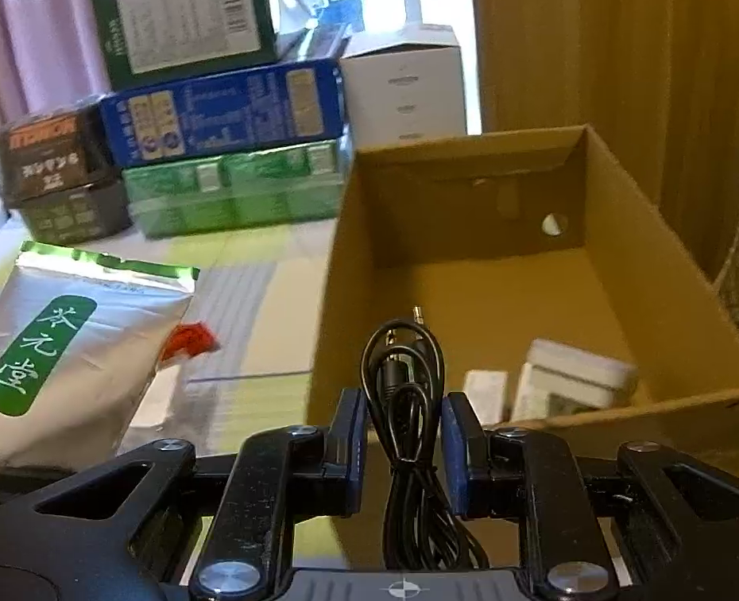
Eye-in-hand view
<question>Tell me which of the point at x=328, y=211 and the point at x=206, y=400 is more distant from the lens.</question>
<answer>point at x=328, y=211</answer>
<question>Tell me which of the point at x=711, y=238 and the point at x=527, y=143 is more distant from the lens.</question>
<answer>point at x=711, y=238</answer>
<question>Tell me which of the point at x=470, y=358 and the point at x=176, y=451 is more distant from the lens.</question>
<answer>point at x=470, y=358</answer>
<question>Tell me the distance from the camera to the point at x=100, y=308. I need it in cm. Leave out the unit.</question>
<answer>19.2</answer>
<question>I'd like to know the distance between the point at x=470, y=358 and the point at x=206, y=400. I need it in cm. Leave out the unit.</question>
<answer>21.3</answer>
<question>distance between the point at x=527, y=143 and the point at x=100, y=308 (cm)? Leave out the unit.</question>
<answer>39.5</answer>
